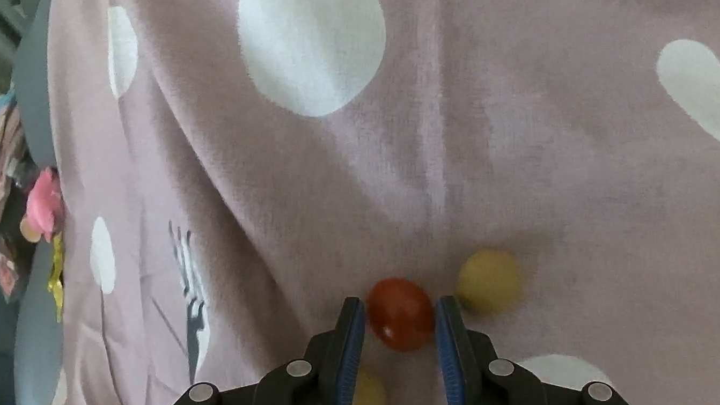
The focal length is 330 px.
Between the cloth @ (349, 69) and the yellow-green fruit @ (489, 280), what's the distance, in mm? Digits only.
92
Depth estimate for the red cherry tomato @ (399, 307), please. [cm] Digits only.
10.9
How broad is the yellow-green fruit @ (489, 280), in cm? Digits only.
2.3
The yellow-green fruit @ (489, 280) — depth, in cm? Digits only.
11.0
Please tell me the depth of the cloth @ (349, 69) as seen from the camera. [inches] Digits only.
4.5
